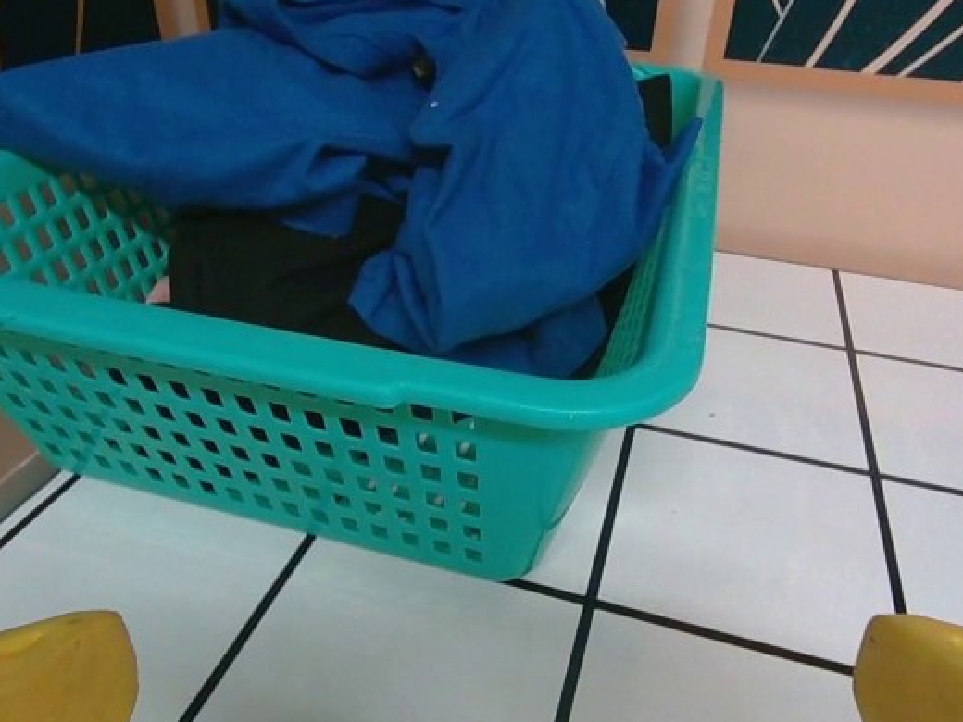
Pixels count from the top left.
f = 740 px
Prompt: how much further forward from the jaw tips to the teal basket @ [265, 408]
(in centimetres)
Response: 10.6cm

